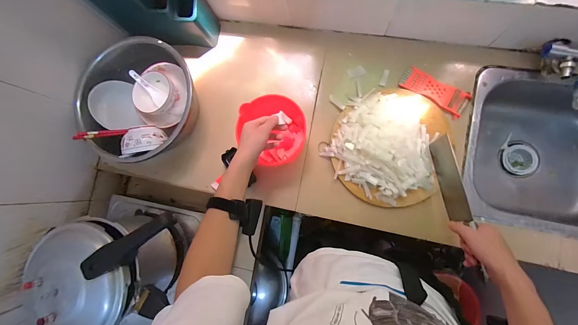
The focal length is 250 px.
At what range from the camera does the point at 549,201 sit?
70.0 cm

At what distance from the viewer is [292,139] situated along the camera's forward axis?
0.656m

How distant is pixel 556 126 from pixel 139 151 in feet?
3.700

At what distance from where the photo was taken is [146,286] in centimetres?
52.8

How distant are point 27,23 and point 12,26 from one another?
0.105 ft

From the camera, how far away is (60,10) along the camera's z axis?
0.625 metres

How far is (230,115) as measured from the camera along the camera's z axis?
0.691 meters

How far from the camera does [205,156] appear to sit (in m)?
0.688

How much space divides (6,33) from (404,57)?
917 mm

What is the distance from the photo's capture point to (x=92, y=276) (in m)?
0.468

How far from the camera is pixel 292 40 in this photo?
0.703 m

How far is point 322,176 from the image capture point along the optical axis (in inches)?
25.35

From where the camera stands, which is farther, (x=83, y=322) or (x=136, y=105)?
(x=136, y=105)

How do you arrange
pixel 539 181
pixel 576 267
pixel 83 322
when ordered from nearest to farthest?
pixel 83 322
pixel 576 267
pixel 539 181

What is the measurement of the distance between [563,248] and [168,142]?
935 millimetres

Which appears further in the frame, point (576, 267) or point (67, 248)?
point (576, 267)

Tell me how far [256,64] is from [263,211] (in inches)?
16.68

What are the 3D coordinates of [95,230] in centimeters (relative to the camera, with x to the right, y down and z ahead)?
(-39.3, 13.9, 51.1)

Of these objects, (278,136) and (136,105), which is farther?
(136,105)

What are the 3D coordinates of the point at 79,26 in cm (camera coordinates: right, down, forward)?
(-55.7, -36.1, 67.0)

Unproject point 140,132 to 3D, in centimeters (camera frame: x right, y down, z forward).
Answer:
(-34.8, -7.1, 59.2)

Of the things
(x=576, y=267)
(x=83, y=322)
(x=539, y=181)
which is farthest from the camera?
(x=539, y=181)

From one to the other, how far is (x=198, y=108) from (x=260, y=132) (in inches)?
11.37
